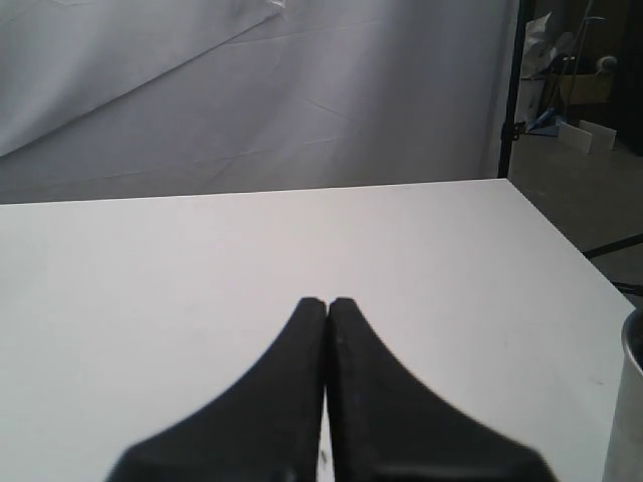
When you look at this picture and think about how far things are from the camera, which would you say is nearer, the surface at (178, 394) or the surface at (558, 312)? the surface at (178, 394)
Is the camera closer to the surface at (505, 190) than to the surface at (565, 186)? yep
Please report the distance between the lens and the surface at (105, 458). 12.9 inches
